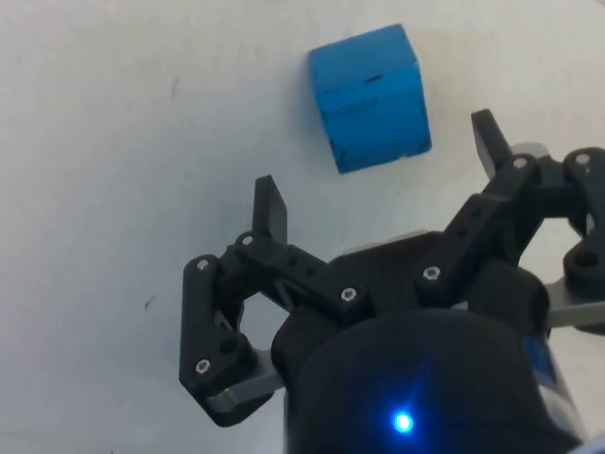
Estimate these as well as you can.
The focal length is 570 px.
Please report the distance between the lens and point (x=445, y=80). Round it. Around 32 centimetres.
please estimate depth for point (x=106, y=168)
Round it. Around 35 centimetres.
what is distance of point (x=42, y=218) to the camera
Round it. Around 38 centimetres.
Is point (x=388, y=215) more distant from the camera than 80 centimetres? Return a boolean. False
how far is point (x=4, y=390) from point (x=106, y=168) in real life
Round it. Around 26 centimetres.
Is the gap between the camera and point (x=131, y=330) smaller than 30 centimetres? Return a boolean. False
